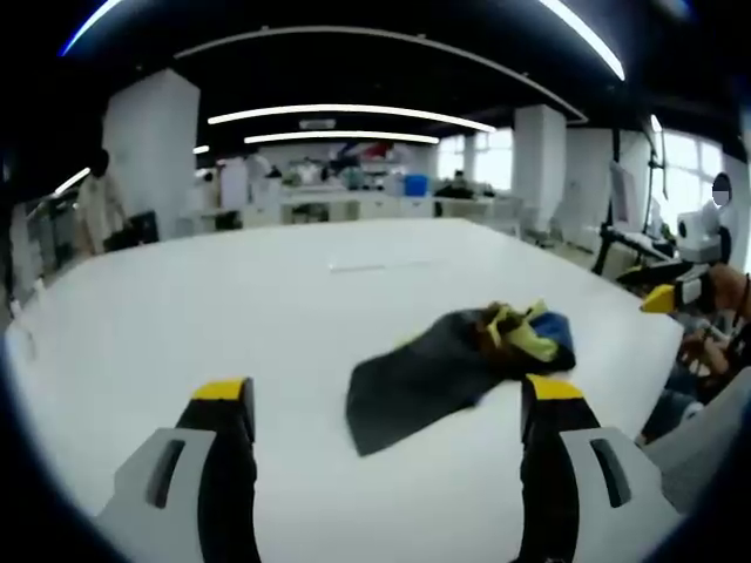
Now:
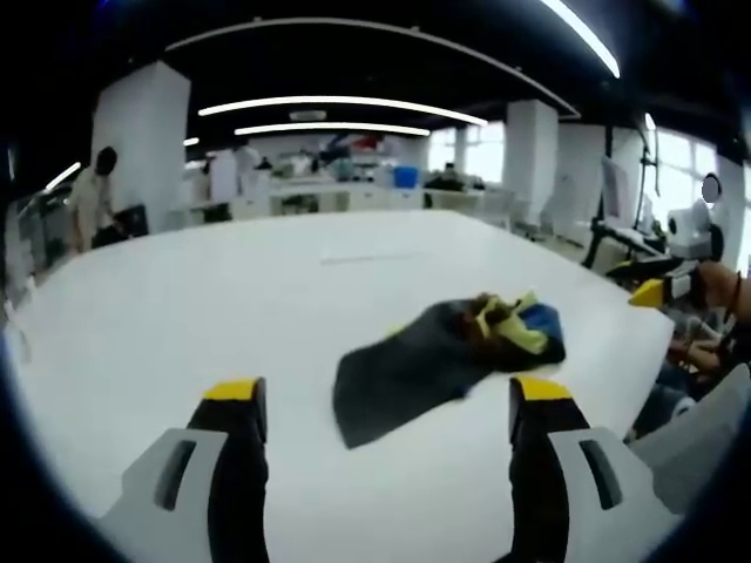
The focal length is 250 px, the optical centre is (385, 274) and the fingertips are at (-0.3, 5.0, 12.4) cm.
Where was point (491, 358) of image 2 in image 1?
[502, 366]
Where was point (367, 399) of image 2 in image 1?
[380, 408]
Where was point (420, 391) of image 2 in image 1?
[432, 400]
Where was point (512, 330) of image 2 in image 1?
[523, 338]
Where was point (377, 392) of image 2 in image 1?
[389, 401]
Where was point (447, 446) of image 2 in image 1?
[459, 454]
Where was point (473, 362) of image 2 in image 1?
[485, 371]
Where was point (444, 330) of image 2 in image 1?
[456, 340]
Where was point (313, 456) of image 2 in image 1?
[324, 464]
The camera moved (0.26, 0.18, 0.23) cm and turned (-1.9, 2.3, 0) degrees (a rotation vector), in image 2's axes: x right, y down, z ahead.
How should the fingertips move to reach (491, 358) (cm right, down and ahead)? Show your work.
In image 1: (502, 366)
Lens distortion: too large to triangulate
Depth ≈ 25.2 cm
Right of the camera ≈ 11.9 cm
Down from the camera ≈ 9.4 cm
Offset = (right, down, depth) − fingertips = (11.9, 9.4, 25.2) − (-0.3, 5.0, 12.4) = (12.2, 4.4, 12.8) cm
Between the fingers? no
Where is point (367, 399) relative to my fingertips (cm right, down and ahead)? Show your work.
In image 1: (380, 408)
Lens distortion: small
Corrected for the turn = (380, 408) rotated by (1.9, -2.3, 0) degrees = (370, 398)
Disparity in x = 370 − 367 = 3 px, too small to triangulate
Depth ≈ 21.2 cm
Right of the camera ≈ -1.6 cm
Down from the camera ≈ 11.6 cm
Offset = (right, down, depth) − fingertips = (-1.6, 11.6, 21.2) − (-0.3, 5.0, 12.4) = (-1.3, 6.6, 8.8) cm
Between the fingers? no
